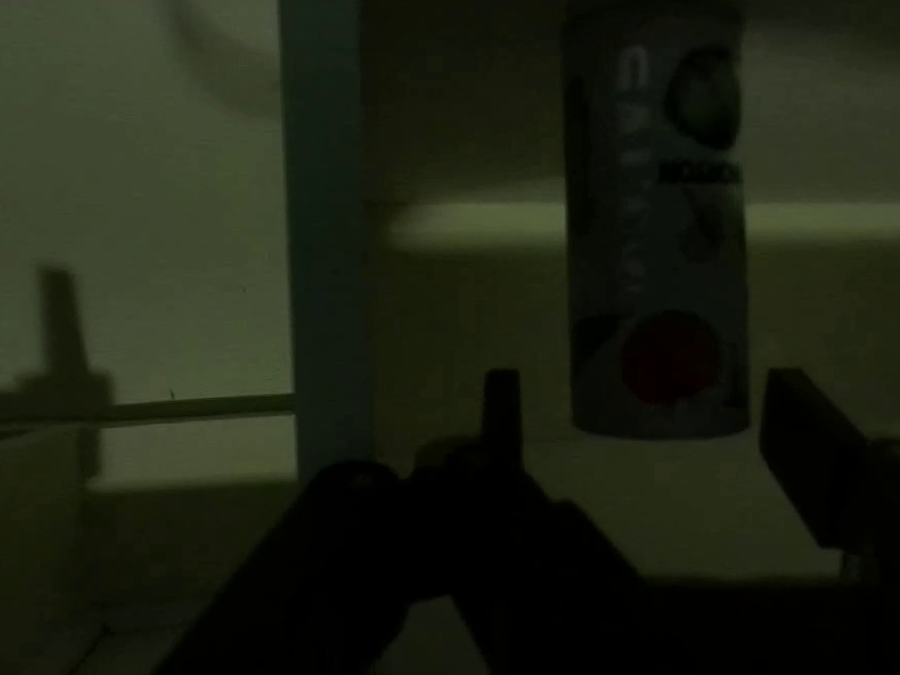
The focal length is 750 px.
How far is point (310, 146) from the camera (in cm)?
12.4
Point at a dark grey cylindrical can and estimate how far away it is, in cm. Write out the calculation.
Pixel: (651, 52)
Endpoints: (650, 2), (661, 438)
Span in pixels = √((661 − 650)² + (438 − 2)²) = 436 px
True span ≈ 8.9 cm
Distance = focal length × true span ÷ span in pixels = 750 × 8.9 ÷ 436 = 15.3 cm
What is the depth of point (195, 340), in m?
0.501
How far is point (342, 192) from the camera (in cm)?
12.5
